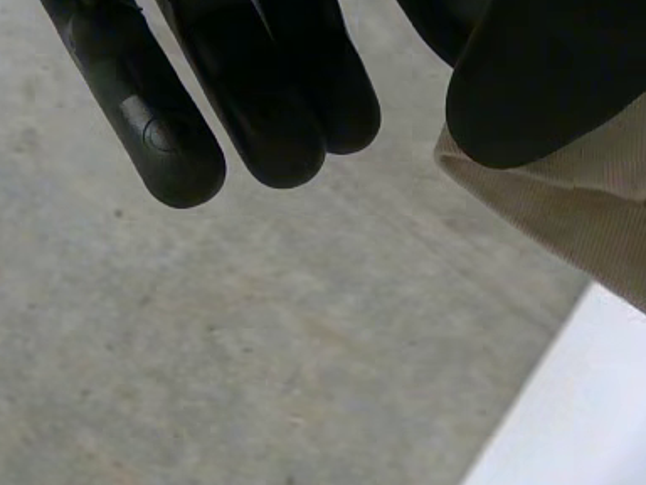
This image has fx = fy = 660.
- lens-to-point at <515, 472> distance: 16.4 inches.
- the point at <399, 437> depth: 19.2 inches.
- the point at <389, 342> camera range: 19.5 inches.
